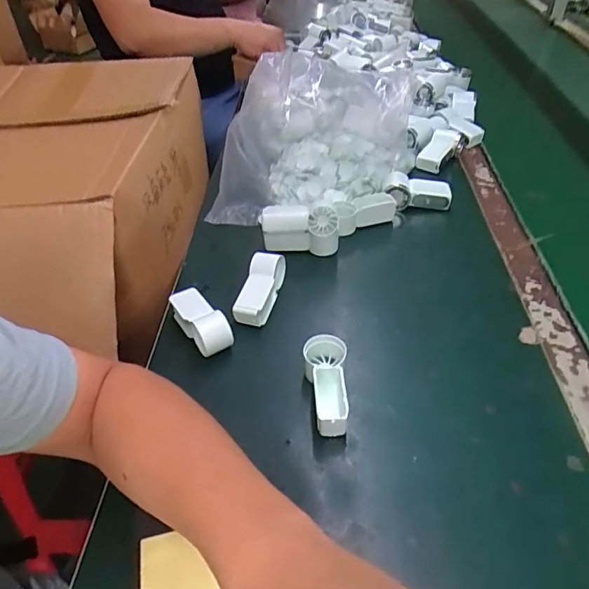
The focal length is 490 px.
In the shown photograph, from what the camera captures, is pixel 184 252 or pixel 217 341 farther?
pixel 184 252

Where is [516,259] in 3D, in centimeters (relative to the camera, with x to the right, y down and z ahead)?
(27.5, -4.3, 60.1)

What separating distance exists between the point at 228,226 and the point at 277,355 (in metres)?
0.234

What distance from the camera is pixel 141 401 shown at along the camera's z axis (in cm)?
34.1

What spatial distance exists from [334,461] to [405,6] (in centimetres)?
115.1

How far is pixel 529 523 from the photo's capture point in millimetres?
365

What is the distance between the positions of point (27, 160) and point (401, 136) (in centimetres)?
53.3

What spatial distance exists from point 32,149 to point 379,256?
0.495 m

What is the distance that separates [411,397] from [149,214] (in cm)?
33.1

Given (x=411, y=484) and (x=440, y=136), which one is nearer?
(x=411, y=484)

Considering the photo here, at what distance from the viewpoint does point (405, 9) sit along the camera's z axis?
117.4 cm

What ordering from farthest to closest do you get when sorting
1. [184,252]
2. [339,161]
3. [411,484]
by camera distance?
1. [339,161]
2. [184,252]
3. [411,484]

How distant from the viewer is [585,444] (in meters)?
0.410

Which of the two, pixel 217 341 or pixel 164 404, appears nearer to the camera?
pixel 164 404

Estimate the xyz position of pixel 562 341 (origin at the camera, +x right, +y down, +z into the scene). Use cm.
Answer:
(27.3, 4.8, 49.6)

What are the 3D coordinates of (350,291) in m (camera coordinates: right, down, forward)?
(0.068, -0.004, 0.583)

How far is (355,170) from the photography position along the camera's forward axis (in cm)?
68.1

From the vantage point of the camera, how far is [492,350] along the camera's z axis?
49.0cm

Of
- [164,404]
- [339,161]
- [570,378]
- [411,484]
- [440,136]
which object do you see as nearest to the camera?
[164,404]

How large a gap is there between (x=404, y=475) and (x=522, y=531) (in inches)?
3.62

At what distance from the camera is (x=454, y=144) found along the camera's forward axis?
772 millimetres

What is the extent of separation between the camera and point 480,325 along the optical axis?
520 mm

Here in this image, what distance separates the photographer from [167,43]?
938 mm
